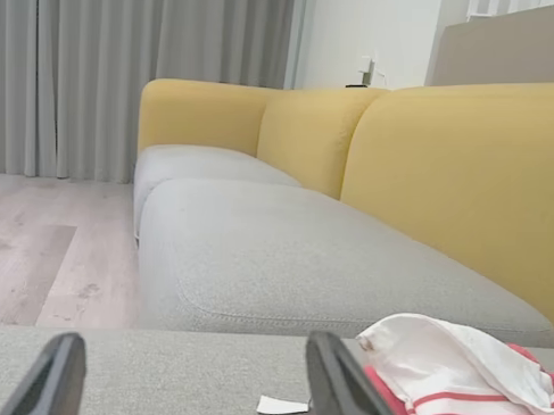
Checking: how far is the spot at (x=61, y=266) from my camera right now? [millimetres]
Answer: 1803 millimetres
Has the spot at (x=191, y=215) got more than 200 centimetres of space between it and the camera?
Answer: nope
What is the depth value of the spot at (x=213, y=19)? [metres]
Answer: 3.710 metres
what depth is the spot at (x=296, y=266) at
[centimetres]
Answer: 82.3 centimetres
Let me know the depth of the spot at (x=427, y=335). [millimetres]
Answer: 320 millimetres
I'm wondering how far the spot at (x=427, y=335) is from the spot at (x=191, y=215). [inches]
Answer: 34.1 inches
